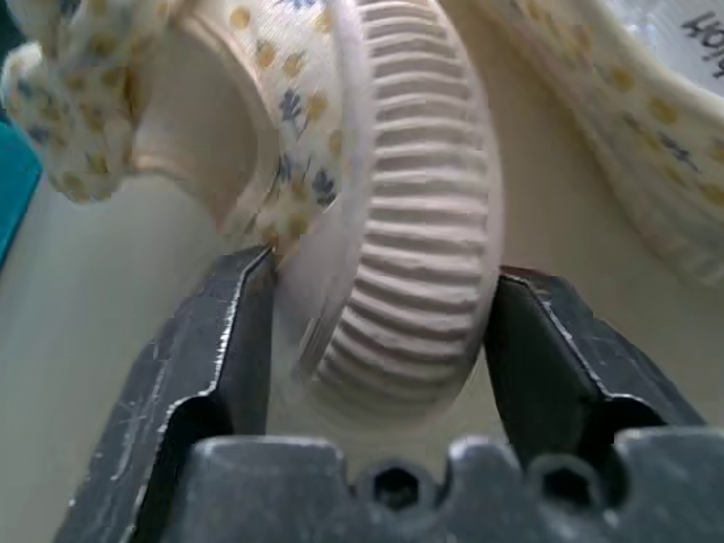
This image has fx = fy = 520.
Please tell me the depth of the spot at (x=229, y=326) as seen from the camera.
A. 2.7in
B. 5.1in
A

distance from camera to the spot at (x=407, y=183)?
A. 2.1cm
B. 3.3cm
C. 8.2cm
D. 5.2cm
C

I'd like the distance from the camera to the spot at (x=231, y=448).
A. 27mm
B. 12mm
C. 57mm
C

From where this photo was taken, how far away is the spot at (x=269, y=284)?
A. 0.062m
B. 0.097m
B

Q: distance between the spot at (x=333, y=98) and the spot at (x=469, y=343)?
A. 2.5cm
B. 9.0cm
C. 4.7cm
C

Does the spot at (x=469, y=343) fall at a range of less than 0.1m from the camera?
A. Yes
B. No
A

